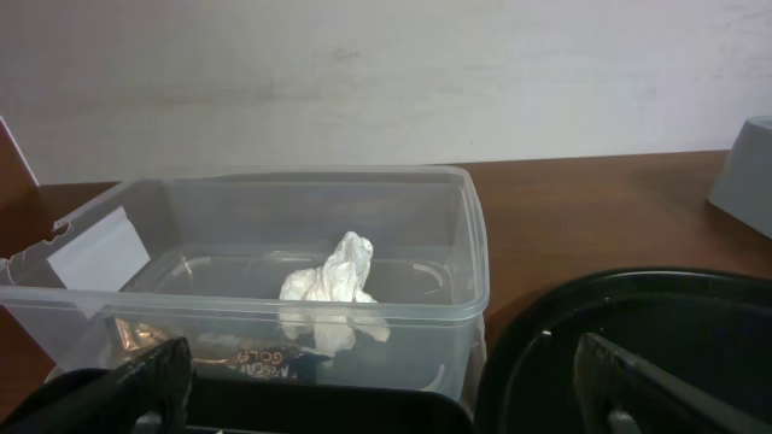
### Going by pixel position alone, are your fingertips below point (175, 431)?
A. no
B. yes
A. no

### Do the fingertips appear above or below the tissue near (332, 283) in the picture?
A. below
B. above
A. below

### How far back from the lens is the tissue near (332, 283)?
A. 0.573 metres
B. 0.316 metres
B. 0.316 metres

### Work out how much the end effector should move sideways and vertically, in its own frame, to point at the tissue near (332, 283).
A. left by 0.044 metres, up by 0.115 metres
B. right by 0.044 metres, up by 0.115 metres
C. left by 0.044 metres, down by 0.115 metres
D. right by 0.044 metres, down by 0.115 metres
C. left by 0.044 metres, down by 0.115 metres

